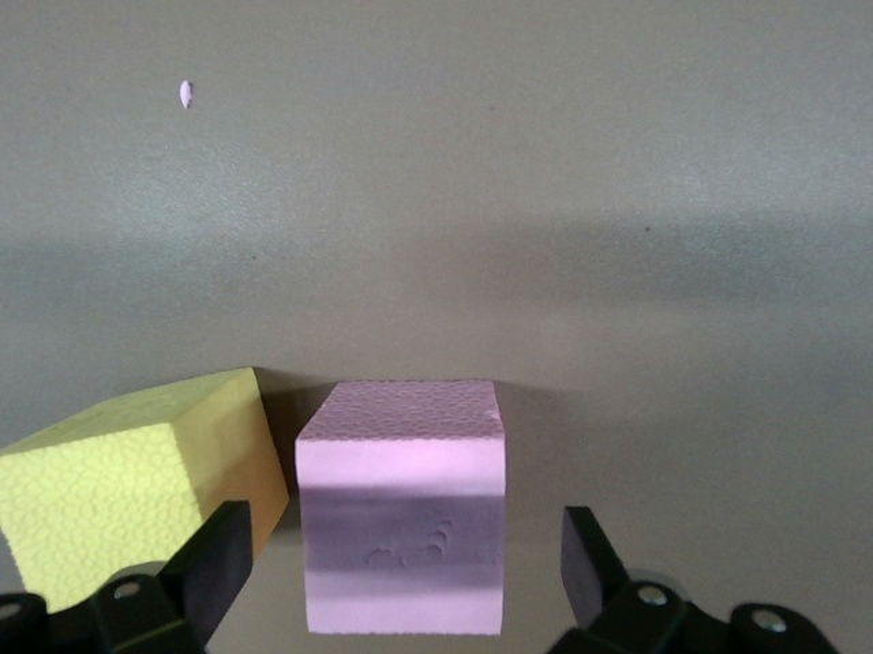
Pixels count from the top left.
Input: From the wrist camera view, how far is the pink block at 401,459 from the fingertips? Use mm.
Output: ~30 millimeters
